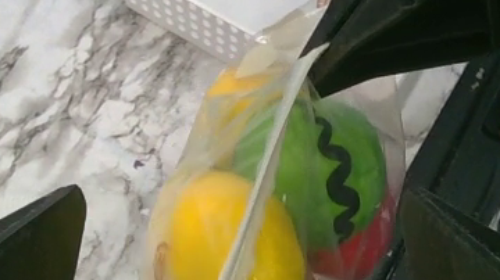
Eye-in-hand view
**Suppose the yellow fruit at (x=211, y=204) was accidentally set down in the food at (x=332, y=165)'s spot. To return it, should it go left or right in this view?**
left

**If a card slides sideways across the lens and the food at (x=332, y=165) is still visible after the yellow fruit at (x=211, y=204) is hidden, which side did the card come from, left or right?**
left

